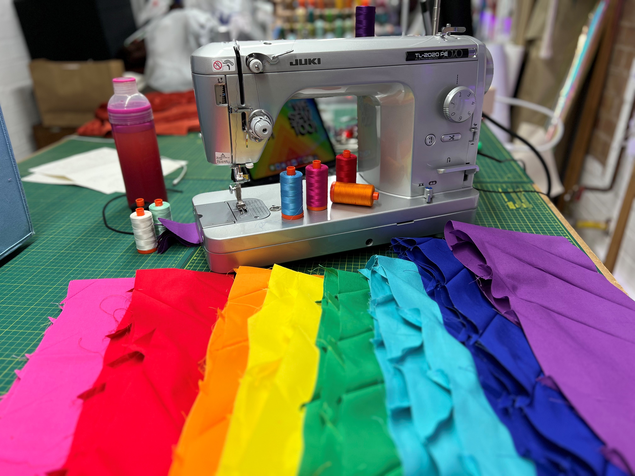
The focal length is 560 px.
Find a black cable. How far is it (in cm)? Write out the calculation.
Position in the image: (527, 145)
Edge pixels: (484, 112), (550, 194)
Apparent size = sqrt((550 - 484)^2 + (194 - 112)^2) = 105 px
Real size: about 20.1 cm
Depth = focal length * real size / apparent size = 560 * 20.1 / 105 = 107.2 cm
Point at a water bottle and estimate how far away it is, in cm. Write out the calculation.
Position in the image: (136, 142)
Edge pixels: (122, 77), (148, 203)
Apparent size = sqrt((148 - 122)^2 + (203 - 77)^2) = 129 px
Real size: about 21.2 cm
Depth = focal length * real size / apparent size = 560 * 21.2 / 129 = 92.0 cm
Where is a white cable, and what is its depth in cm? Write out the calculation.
Position in the image: (538, 110)
Edge pixels: (496, 96), (555, 146)
Apparent size = sqrt((555 - 496)^2 + (146 - 96)^2) = 77 px
Real size: about 19.6 cm
Depth = focal length * real size / apparent size = 560 * 19.6 / 77 = 142.5 cm
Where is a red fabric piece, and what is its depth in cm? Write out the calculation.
Position in the image: (163, 113)
Edge pixels: (77, 131), (196, 110)
Apparent size = sqrt((196 - 77)^2 + (131 - 110)^2) = 121 px
Real size: about 29.4 cm
Depth = focal length * real size / apparent size = 560 * 29.4 / 121 = 136.1 cm
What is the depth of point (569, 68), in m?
1.61
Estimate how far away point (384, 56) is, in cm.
80.8
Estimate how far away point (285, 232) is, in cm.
80.4
